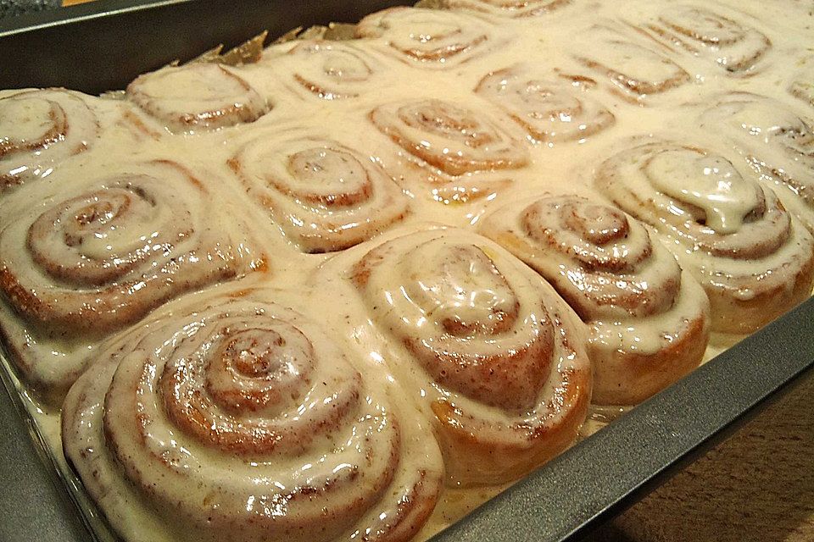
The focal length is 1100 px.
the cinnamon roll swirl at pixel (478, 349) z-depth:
30.5 cm.
